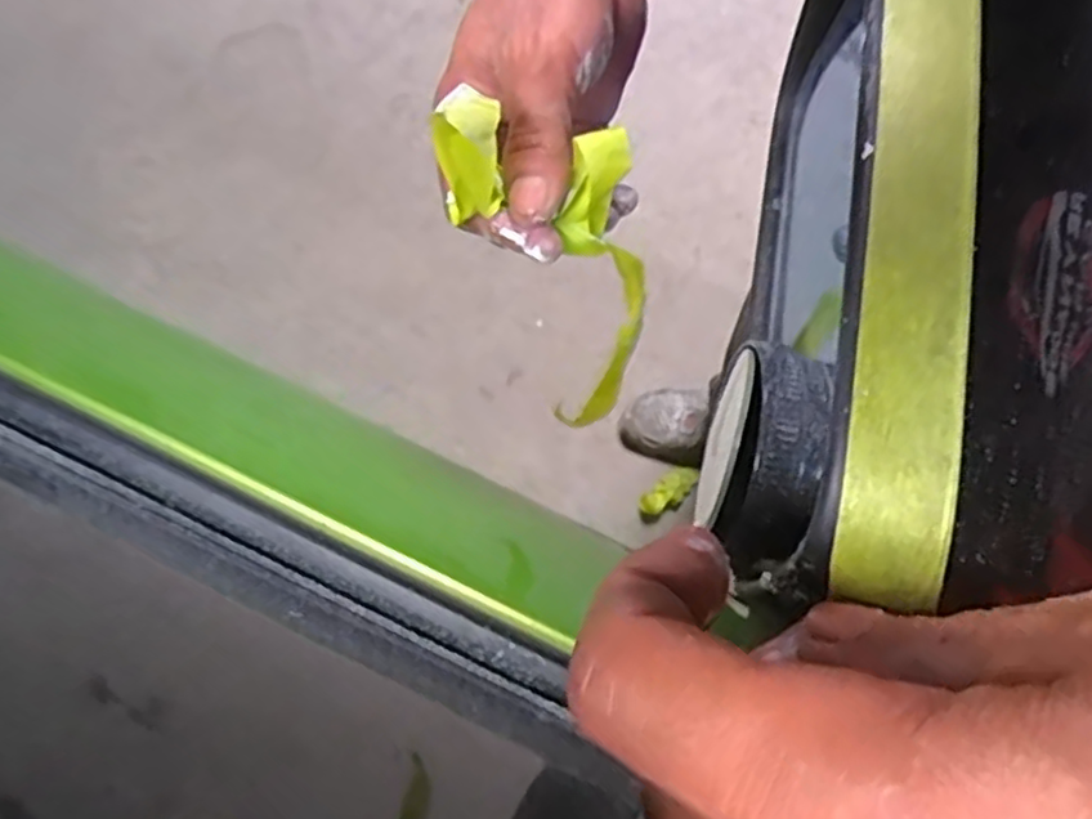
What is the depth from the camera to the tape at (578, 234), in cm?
34.0
